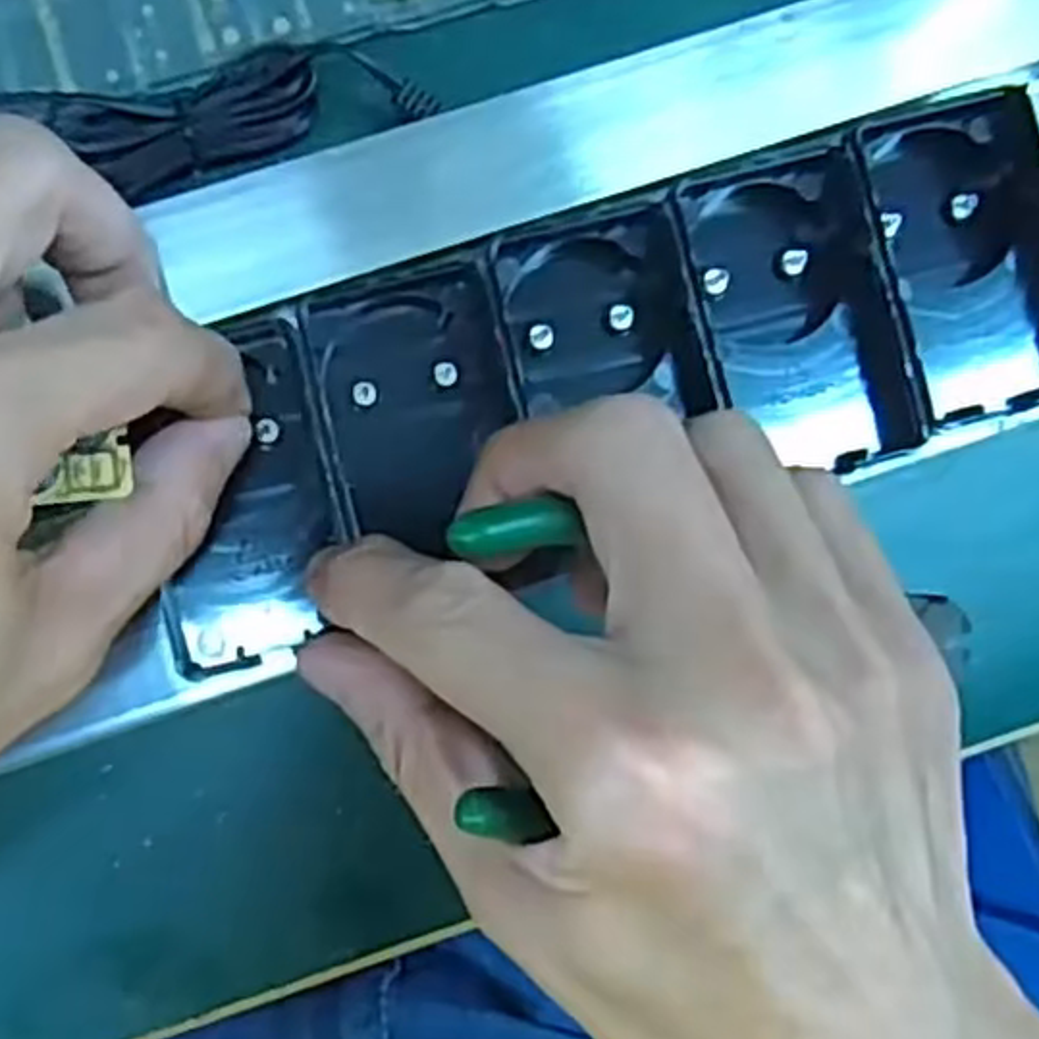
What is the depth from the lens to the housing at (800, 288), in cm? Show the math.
Opposite edges: (759, 163), (839, 472)
Physical size across the view ≈ 7.4 cm
Size in pixels = √((839 - 759)² + (472 - 163)²) = 319 px
Focal length ≈ 1200 px
Distance from the camera = focal length · physical size / size in pixels = 1200 · 7.4 / 319 = 27.8 cm
